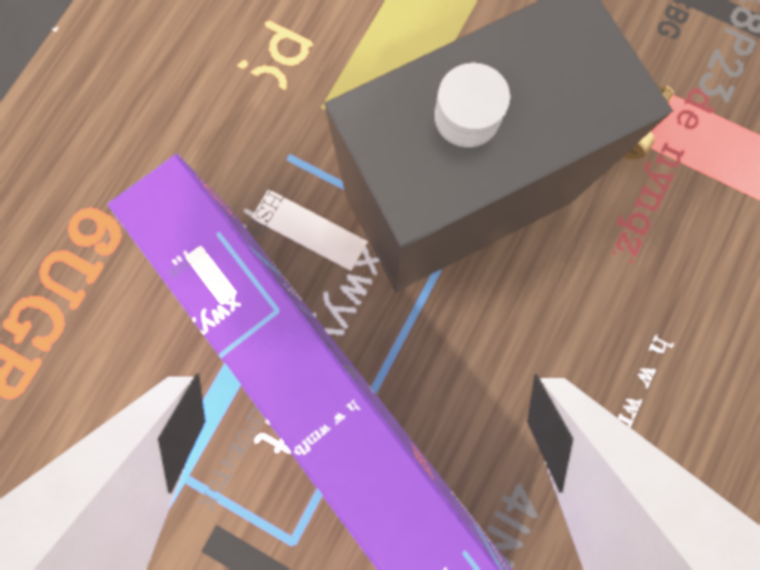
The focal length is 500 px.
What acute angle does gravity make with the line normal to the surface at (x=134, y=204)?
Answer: 0°.
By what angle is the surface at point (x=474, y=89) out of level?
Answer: 0°.
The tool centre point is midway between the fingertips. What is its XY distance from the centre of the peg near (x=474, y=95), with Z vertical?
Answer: 6 cm.
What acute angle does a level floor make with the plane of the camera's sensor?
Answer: 10°.
